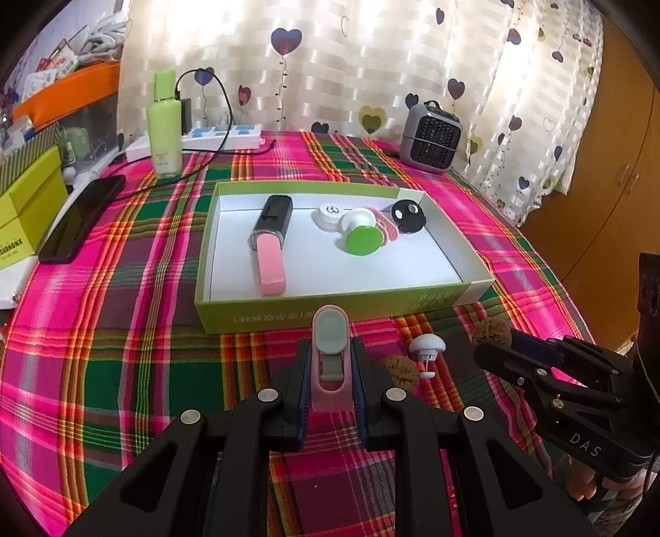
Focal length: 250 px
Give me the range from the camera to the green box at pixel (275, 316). Approximately 15 centimetres.
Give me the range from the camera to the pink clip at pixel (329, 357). Approximately 11 centimetres.
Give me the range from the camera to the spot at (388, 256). Approximately 24 centimetres.
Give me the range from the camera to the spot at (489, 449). Approximately 5 centimetres.
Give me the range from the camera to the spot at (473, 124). Approximately 50 centimetres.
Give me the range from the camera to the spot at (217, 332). Approximately 15 centimetres.
